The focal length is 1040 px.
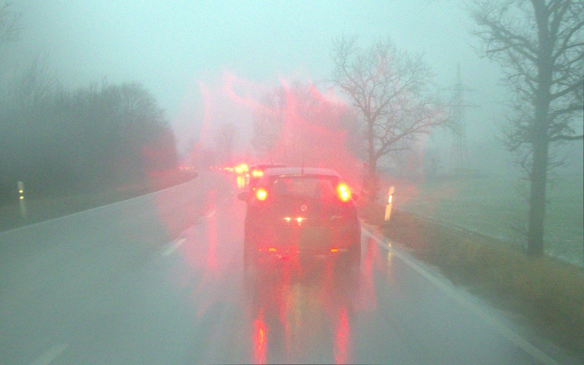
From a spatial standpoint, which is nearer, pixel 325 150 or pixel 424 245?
pixel 325 150

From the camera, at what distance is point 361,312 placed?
13757mm

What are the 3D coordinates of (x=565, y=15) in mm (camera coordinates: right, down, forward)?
(6937, -4081, 26276)

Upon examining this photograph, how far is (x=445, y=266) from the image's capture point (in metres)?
15.6

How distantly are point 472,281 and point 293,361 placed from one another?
8.46 feet

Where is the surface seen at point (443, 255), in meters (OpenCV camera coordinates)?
(2.35, 1.18, 16.01)

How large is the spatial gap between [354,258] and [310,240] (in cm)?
63

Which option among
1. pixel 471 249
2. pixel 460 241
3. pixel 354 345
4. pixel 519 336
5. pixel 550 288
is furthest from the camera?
pixel 460 241

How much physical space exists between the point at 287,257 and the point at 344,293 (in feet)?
2.95

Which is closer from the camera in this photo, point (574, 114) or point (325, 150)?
point (325, 150)

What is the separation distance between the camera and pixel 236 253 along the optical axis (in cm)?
1382

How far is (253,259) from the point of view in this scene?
13.7 metres

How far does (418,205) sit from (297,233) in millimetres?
13307

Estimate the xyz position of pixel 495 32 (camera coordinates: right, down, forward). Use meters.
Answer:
(5.38, -3.82, 27.34)

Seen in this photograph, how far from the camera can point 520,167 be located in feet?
88.7

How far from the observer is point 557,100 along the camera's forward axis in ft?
87.7

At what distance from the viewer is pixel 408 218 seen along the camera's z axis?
2675 centimetres

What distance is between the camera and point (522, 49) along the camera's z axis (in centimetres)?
2725

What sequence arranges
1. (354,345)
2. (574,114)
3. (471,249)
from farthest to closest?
1. (574,114)
2. (471,249)
3. (354,345)

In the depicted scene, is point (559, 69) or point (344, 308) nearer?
point (344, 308)

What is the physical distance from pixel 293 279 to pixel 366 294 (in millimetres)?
976

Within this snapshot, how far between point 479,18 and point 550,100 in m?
2.86

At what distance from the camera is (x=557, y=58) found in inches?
1051
